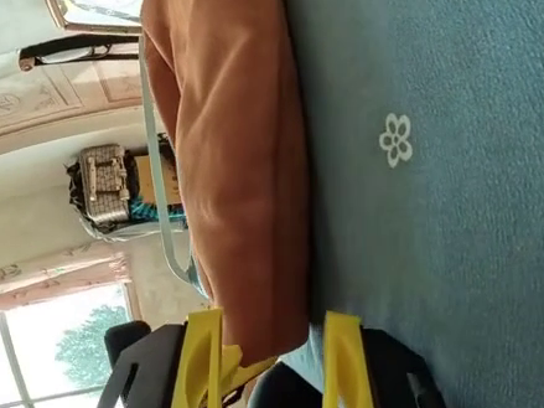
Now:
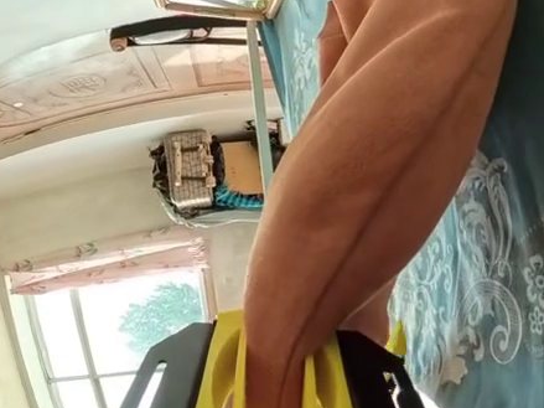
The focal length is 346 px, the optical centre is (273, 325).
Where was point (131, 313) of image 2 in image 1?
[60, 334]
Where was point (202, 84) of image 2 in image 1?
[112, 100]
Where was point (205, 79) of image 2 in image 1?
[113, 95]
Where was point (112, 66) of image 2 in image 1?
[24, 85]
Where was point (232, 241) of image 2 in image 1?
[152, 253]
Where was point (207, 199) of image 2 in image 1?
[123, 212]
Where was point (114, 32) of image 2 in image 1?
[23, 53]
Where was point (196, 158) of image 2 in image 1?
[110, 172]
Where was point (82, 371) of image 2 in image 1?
[15, 397]
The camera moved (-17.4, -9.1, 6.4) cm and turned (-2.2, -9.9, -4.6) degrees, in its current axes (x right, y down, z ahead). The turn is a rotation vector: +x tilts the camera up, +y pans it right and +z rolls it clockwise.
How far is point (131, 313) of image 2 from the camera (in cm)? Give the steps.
Same point in image 1: (60, 334)
Lens distortion: too large to triangulate
Depth by eye ≈ 426.3 cm
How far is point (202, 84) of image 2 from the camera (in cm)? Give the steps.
Same point in image 1: (112, 100)
Lens distortion: too large to triangulate
Depth by eye ≈ 212.7 cm
